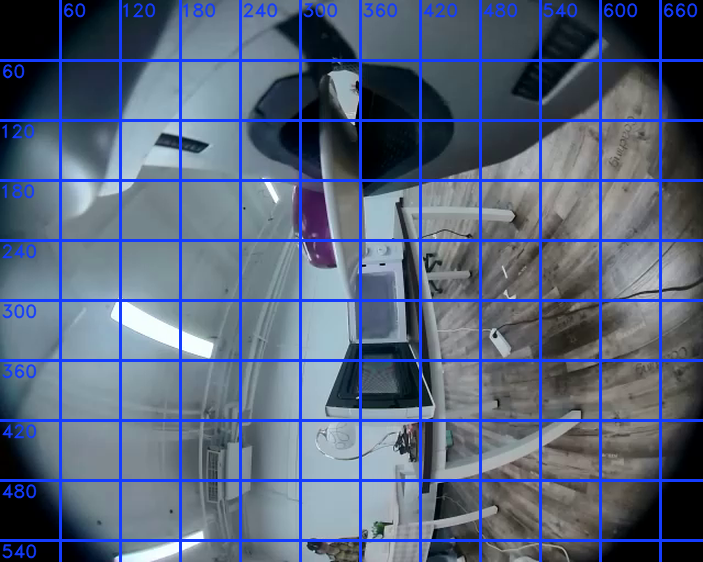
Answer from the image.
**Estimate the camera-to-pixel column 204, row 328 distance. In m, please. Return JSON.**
{"value_m": 2.29}

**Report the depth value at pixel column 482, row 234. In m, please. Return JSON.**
{"value_m": 1.06}

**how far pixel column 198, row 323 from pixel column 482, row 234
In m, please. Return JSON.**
{"value_m": 3.93}

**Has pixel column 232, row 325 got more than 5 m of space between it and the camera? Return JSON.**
{"value": false}

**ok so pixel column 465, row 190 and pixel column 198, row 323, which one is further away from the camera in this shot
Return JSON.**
{"value": "pixel column 198, row 323"}

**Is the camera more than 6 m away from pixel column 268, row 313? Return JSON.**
{"value": false}

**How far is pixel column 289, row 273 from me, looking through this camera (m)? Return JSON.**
{"value_m": 3.63}

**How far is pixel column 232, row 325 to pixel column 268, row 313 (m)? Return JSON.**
{"value_m": 0.68}

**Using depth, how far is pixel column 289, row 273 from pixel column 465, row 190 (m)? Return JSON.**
{"value_m": 3.48}

